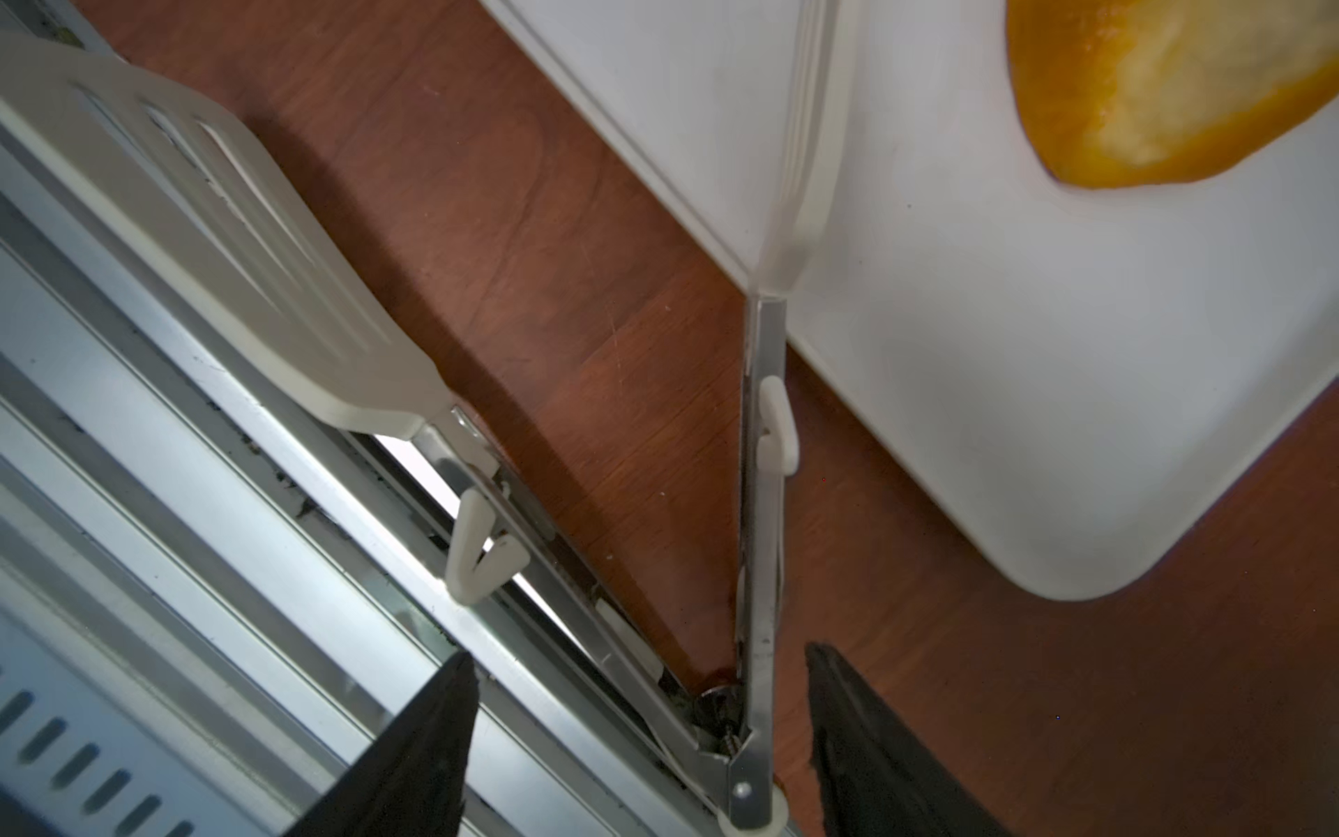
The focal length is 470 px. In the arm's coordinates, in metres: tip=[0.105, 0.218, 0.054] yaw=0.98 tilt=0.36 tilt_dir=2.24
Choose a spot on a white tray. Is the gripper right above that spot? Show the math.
White tray: at (1076, 350)
Where the gripper would land: (631, 571)
Gap right in the picture ≈ 0.137 m
Gap up in the picture ≈ 0.062 m
Picture right, in the arm's axes = (cos(yaw), sin(yaw)) = (cos(0.98), sin(0.98)) = (0.557, 0.830)
Picture up, in the arm's axes = (-sin(yaw), cos(yaw)) = (-0.830, 0.557)
Move = gap right · picture right + gap up · picture up = 0.137 · (0.557, 0.830) + 0.062 · (-0.830, 0.557) = (0.025, 0.148) m
New position = tip + move = (0.105, 0.218) + (0.025, 0.148) = (0.130, 0.366) m
Length of the move = √(0.025² + 0.148²) = 0.150 m
Lined up (within 0.02 m)? 0.150 ≥ 0.02, so no
